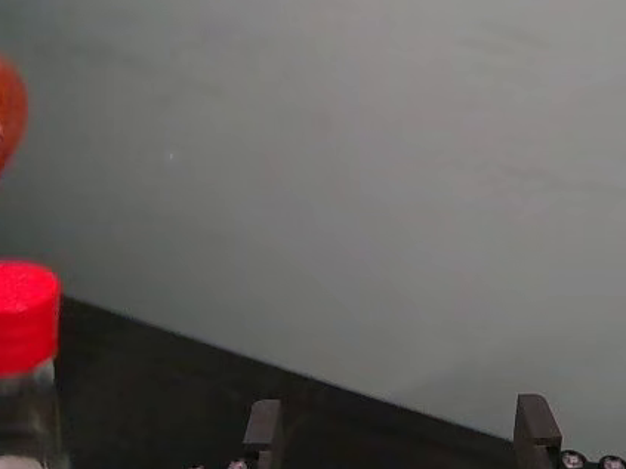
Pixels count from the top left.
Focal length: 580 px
From the viewpoint of this photo, point column 404, row 31 is 24.7 inches away.
From the viewpoint of this photo, point column 80, row 342 is 17.4 inches away.
From the viewpoint of this photo, point column 443, row 264 is 27.9 inches away.
From the viewpoint of this photo, point column 65, row 379 is 15.9 inches away.
From the viewpoint of this photo, point column 157, row 253 is 31.8 inches away.
From the viewpoint of this photo, point column 622, row 330 is 26.8 inches away.
Along the camera's viewing axis, point column 540, row 366 is 28.4 inches out.
distance from point column 443, row 264 to point column 65, row 379 is roughly 17.6 inches
